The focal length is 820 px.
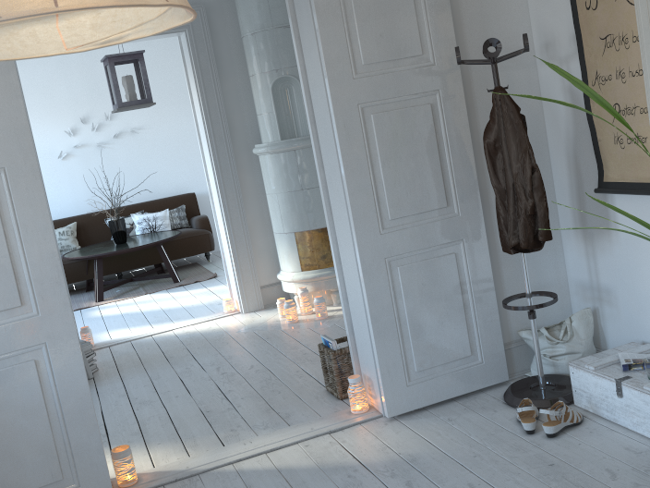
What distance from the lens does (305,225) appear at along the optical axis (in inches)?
249

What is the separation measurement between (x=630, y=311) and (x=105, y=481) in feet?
8.10

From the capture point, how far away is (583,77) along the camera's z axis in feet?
12.1

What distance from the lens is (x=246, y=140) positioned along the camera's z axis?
6.70 metres

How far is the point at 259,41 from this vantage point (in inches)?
244

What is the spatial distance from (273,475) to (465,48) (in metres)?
2.17

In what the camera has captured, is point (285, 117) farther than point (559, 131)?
Yes

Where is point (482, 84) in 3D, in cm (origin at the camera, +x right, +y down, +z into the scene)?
(77, -78, 398)

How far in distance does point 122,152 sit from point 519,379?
730 centimetres

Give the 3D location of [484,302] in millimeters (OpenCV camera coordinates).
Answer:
(777, 285, 3985)

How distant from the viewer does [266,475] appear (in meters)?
3.54

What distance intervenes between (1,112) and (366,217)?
62.9 inches

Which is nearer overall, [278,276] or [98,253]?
[278,276]

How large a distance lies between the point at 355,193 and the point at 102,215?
690 centimetres

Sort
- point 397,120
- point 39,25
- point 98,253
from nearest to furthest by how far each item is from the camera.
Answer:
point 39,25, point 397,120, point 98,253

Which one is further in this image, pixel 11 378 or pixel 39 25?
pixel 11 378

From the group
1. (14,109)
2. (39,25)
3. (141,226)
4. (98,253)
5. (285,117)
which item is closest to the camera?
(39,25)

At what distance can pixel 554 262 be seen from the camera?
420 cm

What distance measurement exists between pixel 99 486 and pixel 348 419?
119 cm

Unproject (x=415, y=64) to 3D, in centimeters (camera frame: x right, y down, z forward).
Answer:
(42, -83, 377)

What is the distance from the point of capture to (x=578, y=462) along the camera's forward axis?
313cm

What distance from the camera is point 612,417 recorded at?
3.41 metres

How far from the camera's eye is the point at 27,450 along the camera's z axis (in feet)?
10.9
